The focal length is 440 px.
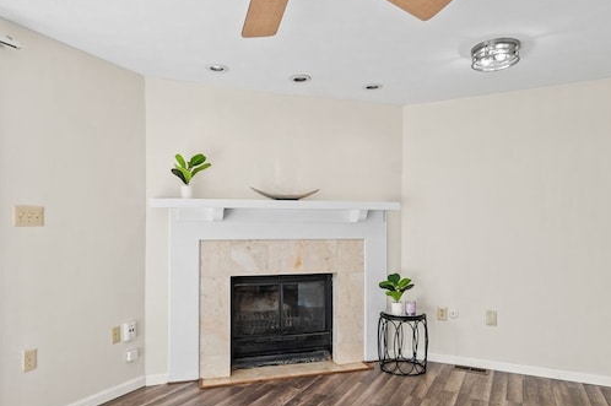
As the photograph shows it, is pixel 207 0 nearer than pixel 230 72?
Yes

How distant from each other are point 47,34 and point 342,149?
2204 mm

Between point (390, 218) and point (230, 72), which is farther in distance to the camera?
point (390, 218)

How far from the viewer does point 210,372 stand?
3.29 meters

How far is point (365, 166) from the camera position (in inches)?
151

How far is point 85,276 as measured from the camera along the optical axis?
2.80 meters

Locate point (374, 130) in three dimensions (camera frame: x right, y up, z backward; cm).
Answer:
(60, 62, -387)

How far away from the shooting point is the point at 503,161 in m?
3.56

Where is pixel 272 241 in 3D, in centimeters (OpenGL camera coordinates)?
(-26, -31, -353)

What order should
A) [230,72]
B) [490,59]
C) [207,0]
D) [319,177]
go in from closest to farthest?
[207,0] < [490,59] < [230,72] < [319,177]

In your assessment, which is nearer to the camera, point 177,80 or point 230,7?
point 230,7

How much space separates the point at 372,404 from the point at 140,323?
171 centimetres

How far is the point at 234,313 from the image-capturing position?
3562 mm

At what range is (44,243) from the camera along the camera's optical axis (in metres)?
2.58

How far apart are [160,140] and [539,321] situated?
3.20 m

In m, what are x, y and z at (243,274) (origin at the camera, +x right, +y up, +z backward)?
(-0.48, -0.56, -3.45)

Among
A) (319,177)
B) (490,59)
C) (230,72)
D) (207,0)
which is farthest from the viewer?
(319,177)

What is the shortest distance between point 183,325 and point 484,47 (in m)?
2.74

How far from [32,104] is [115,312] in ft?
4.56

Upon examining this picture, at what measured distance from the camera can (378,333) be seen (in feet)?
12.1

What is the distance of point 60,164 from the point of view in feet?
8.78

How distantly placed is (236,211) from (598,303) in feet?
9.09

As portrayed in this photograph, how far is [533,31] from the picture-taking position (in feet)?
8.07
